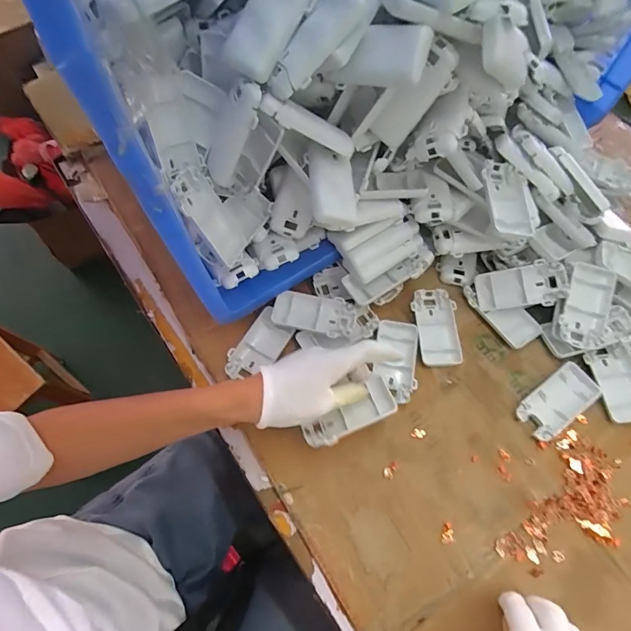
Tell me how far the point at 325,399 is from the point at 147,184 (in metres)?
0.230

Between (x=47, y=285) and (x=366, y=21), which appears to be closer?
(x=366, y=21)

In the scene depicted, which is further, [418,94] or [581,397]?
[581,397]

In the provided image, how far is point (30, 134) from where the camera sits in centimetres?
106.4

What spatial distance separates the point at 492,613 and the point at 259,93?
49.9cm

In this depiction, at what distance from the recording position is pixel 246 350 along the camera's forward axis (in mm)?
472

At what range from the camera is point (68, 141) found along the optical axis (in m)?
0.596

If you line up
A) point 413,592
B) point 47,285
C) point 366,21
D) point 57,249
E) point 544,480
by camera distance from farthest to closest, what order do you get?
point 47,285 → point 57,249 → point 544,480 → point 413,592 → point 366,21

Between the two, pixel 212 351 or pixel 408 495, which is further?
pixel 212 351

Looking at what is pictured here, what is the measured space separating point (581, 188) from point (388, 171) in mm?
226

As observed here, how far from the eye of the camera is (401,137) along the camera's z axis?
399 mm

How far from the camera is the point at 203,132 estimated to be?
1.244ft

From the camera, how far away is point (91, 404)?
39.9cm

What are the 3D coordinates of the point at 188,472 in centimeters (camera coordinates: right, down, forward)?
(-16.8, 20.7, 53.2)

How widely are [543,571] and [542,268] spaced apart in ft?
1.012

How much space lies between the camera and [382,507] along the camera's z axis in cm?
40.7

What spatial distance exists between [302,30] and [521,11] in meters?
0.167

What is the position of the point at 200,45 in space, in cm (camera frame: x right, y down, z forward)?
(-10.4, -24.4, 36.5)

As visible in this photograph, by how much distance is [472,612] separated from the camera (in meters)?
0.364

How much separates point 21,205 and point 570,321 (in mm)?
1200

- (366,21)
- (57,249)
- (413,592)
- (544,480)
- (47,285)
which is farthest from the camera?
(47,285)

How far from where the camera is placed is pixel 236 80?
346mm

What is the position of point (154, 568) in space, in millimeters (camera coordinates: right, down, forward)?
(-183, 288, 460)
